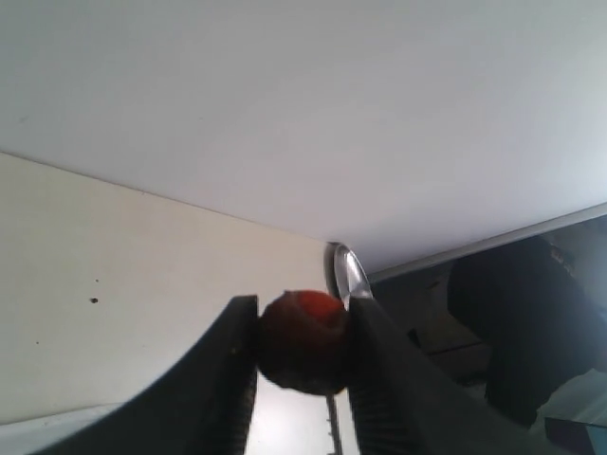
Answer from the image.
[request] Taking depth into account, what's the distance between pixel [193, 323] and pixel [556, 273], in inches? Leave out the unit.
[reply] 57.5
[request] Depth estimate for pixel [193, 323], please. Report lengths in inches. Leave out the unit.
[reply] 18.7
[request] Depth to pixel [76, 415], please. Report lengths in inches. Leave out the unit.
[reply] 12.6
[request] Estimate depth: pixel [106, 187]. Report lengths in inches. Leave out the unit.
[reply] 17.0
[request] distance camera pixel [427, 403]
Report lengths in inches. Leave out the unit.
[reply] 2.8
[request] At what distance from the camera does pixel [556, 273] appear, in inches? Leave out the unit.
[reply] 61.8
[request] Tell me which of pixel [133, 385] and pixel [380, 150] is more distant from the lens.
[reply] pixel [380, 150]
